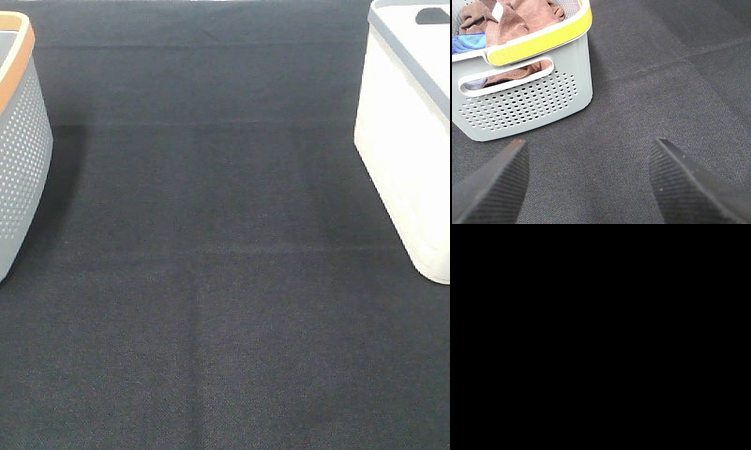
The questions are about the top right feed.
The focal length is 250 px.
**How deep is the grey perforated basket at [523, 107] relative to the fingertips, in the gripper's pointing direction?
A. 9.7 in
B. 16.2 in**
A

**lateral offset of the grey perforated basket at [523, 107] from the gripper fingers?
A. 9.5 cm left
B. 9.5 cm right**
A

